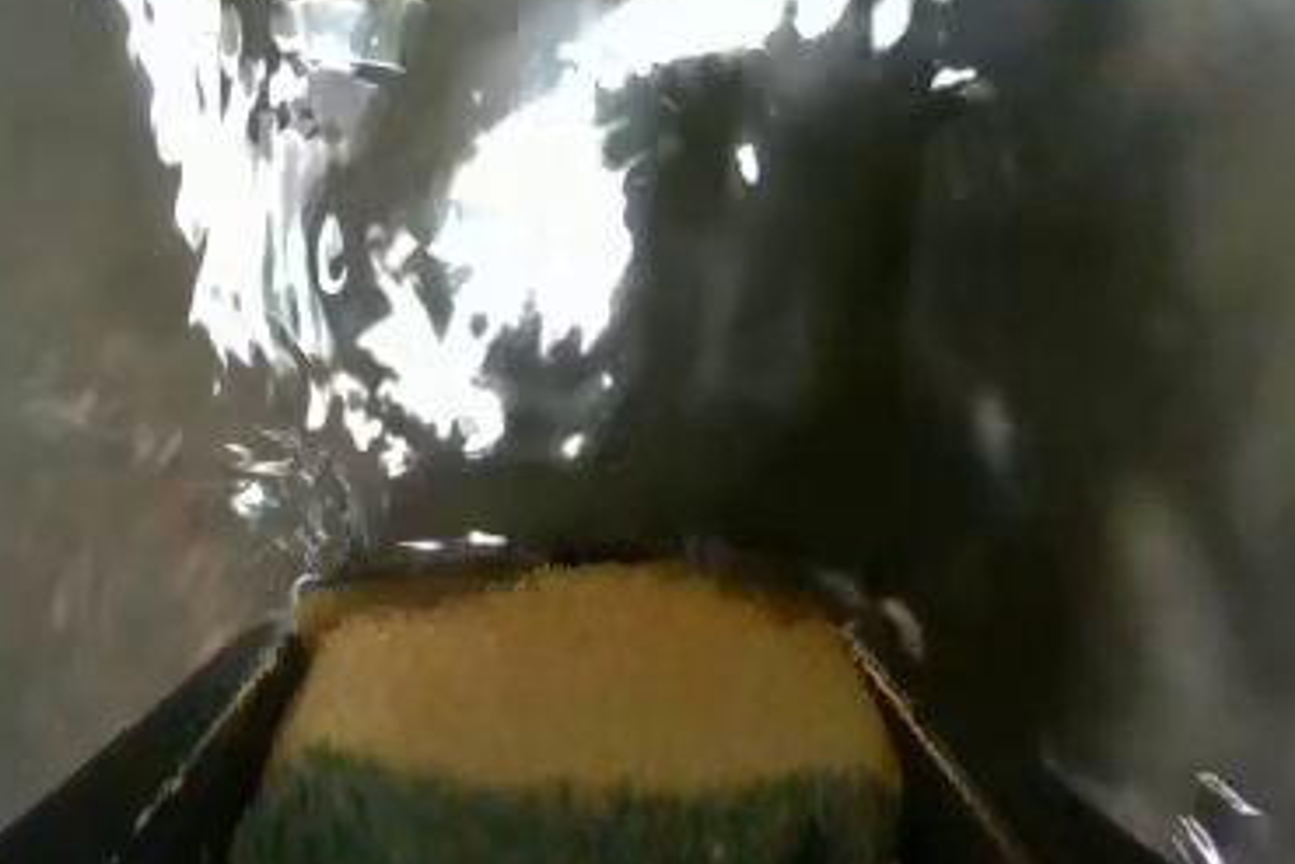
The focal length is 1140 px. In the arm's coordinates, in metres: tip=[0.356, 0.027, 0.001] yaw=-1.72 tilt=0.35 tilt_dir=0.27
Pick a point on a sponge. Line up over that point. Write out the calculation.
Sponge: at (575, 778)
Going straight down, the gripper lands at: (560, 681)
Gap right in the image ≈ 0.004 m
Gap up in the image ≈ 0.004 m
Image right, in the arm's axes = (cos(yaw), sin(yaw)) = (cos(-1.72), sin(-1.72)) = (-0.149, -0.989)
Image up, in the arm's axes = (-sin(yaw), cos(yaw)) = (0.989, -0.149)
Move = gap right × image right + gap up × image up = 0.004 × (-0.149, -0.989) + 0.004 × (0.989, -0.149) = (0.003, -0.005) m
Goal = tip + move = (0.356, 0.027) + (0.003, -0.005) = (0.359, 0.022) m
Length of the move = √(0.003² + (-0.005)²) = 0.006 m
Lined up already (within 0.02 m)? 0.006 < 0.02, so yes
